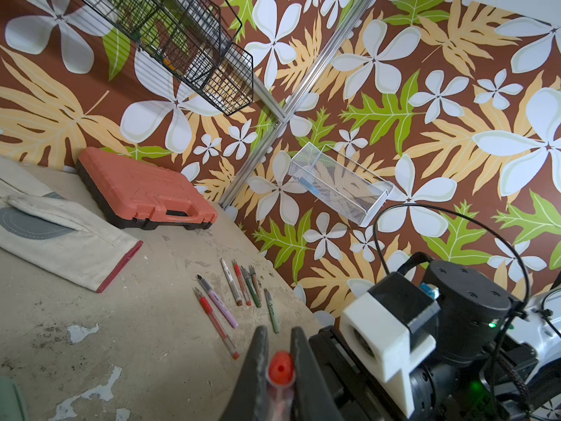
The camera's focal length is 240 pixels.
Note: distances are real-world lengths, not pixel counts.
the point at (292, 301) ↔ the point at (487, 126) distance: 68.1 centimetres
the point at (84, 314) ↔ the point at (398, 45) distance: 97.7 centimetres
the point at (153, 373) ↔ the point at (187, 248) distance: 26.6 centimetres
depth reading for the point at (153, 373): 28.4 centimetres
